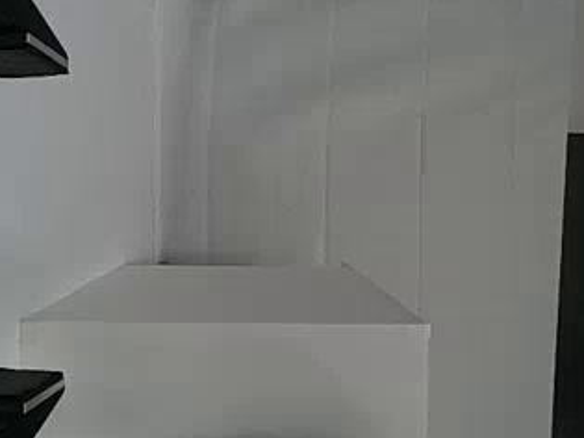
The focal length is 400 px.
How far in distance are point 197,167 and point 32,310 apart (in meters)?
0.587

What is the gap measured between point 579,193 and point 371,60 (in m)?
0.656

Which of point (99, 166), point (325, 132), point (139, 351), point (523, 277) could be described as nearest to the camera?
point (139, 351)

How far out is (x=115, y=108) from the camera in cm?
63.9

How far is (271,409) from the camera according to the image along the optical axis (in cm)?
39.4

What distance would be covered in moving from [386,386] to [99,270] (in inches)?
16.61

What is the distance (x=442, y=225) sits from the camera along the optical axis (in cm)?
100.7

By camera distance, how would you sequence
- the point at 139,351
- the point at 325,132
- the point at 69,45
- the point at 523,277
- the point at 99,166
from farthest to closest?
the point at 523,277 > the point at 325,132 > the point at 99,166 > the point at 69,45 > the point at 139,351

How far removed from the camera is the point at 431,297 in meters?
1.012

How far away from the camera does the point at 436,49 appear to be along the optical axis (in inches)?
38.82

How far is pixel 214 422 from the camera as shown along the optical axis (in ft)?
1.277

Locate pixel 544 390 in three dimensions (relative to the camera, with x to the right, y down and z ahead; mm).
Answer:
(636, 435, 1060)

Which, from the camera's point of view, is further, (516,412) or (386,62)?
(516,412)

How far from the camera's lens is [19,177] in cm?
37.1

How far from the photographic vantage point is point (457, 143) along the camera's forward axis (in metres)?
1.002

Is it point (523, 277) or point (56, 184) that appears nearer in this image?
point (56, 184)

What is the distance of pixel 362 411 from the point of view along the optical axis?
40.3cm

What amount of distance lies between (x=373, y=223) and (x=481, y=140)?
33.1 cm

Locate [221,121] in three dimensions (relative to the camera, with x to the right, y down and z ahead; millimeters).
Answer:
(-168, -230, 937)

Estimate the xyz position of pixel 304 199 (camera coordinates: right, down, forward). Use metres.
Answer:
(0.029, -0.046, 0.967)

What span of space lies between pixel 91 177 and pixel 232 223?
1.438ft

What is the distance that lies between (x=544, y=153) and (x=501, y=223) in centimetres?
20.1

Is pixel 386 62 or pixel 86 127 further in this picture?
pixel 386 62
